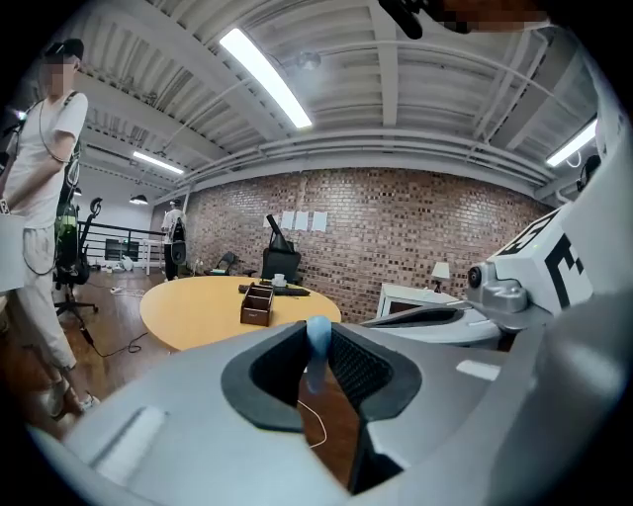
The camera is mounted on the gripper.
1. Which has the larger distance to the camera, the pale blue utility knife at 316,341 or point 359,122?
Point 359,122.
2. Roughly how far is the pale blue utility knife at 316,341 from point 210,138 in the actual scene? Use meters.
3.793 meters.
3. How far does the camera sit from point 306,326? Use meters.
0.107 meters.
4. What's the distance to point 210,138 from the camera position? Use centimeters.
219.6 centimeters.
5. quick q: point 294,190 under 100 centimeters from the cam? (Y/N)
N.
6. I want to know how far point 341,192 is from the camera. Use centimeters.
210.3 centimeters.
